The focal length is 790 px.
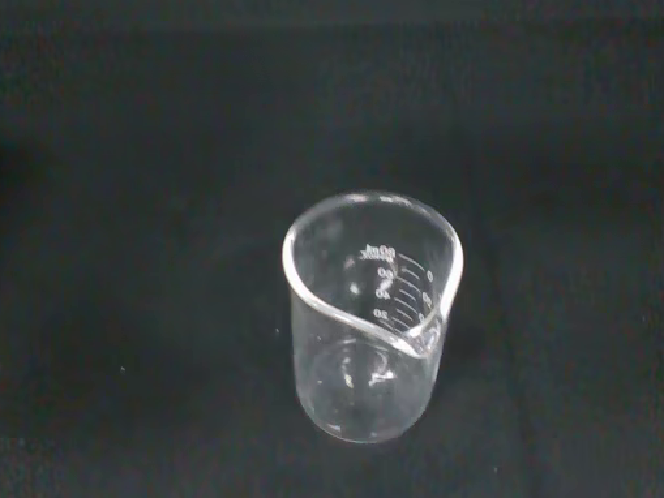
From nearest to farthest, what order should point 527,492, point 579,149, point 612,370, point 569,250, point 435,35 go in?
point 527,492, point 612,370, point 569,250, point 579,149, point 435,35

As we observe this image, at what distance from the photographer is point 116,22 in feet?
1.459

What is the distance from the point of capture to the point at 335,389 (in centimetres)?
26.8

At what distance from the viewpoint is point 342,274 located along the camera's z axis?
0.279 metres

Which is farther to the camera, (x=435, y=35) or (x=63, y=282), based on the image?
(x=435, y=35)

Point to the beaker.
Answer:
(369, 316)

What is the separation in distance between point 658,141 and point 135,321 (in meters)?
0.259

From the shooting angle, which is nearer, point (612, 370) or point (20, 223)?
point (612, 370)

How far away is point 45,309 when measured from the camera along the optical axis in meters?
0.318

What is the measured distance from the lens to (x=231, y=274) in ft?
1.087

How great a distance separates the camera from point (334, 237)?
0.879ft

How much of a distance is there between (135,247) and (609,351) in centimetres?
19.8

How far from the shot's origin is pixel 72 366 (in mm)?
301

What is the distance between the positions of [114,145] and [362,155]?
0.389 feet

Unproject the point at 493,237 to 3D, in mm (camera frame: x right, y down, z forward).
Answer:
(70, -5, 347)

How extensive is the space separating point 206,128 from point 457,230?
5.25 inches

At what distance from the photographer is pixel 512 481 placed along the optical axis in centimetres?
27.5

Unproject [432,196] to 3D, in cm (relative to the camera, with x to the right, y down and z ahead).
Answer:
(4.6, -2.4, 36.3)
